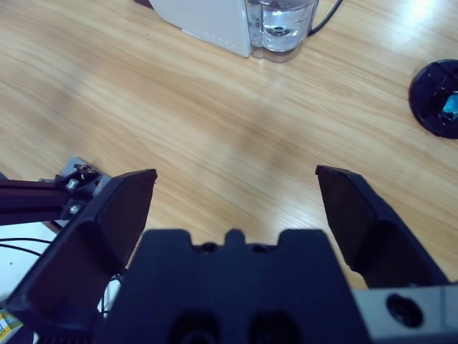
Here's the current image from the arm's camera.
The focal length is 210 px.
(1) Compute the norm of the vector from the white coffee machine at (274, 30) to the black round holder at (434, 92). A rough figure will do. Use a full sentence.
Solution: The white coffee machine at (274, 30) and the black round holder at (434, 92) sit about 23 cm from each other.
